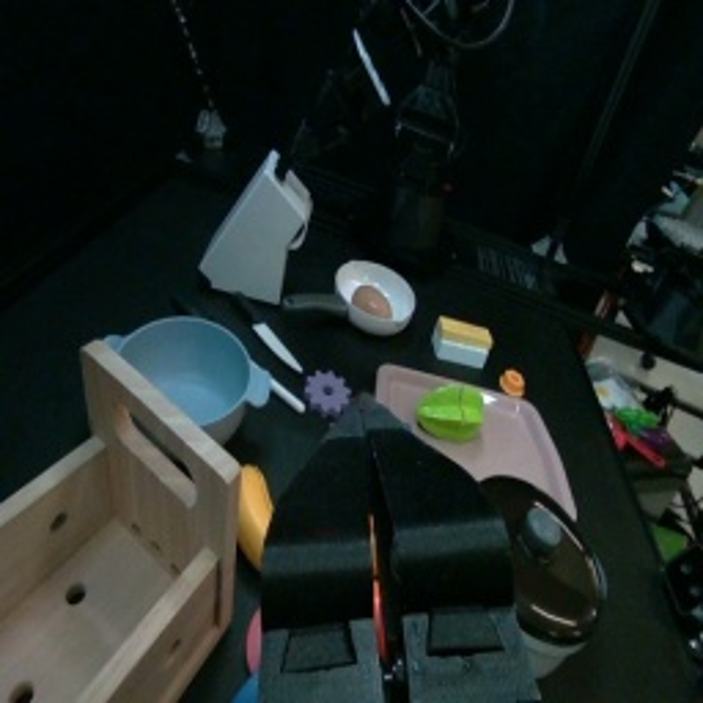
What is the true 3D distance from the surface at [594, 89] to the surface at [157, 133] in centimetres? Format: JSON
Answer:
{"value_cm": 79.8}
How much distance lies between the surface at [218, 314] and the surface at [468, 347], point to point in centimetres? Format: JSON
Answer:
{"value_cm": 33.5}
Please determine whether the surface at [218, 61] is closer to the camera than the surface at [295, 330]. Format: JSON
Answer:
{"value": false}
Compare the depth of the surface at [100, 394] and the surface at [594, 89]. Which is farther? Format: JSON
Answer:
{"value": "surface at [594, 89]"}
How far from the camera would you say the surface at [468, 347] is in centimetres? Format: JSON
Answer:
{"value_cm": 59.8}
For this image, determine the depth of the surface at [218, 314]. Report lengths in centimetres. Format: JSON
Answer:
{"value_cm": 54.3}
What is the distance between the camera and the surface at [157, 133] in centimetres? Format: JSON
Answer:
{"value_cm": 75.1}
